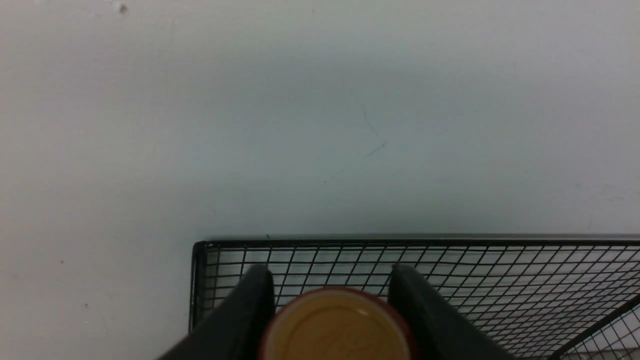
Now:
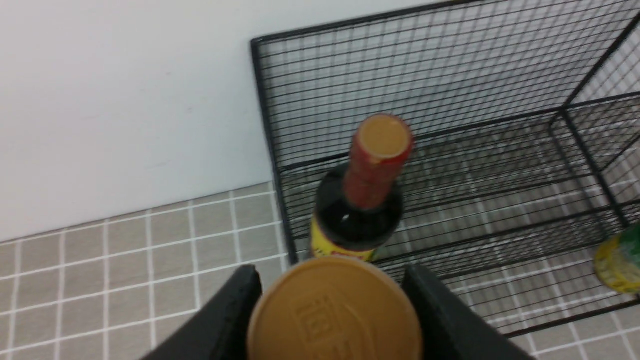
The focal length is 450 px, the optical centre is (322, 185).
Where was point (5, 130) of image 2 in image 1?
out of view
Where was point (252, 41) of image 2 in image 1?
[198, 244]
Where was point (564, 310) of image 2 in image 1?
out of view
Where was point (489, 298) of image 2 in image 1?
out of view
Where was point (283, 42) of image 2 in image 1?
[242, 251]
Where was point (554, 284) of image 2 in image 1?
out of view
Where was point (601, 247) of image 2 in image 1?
out of view
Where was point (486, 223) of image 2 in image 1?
out of view
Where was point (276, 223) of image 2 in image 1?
out of view
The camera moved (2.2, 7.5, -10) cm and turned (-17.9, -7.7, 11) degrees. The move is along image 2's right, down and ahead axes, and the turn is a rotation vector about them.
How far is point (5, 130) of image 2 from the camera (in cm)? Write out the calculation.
Match in image 1: out of view, so can't triangulate
Estimated depth ≈ 36.4 cm
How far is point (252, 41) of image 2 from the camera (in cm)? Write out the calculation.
Match in image 1: (198, 244)
Lens distortion: small
Corrected for the turn = (198, 244) rotated by (17.9, 7.7, -11) degrees = (261, 120)
Disparity in y = 120 - 41 = 79 px
Pixels from centre = 120 - 185 = -65 px
Depth = (focal length × move down - pixels from centre × move ahead) / disparity = (450 × 7.5 - (-65) × (-10)) / 79 = (3375 - 650) / 79 = 2725 / 79 = 34.5 cm
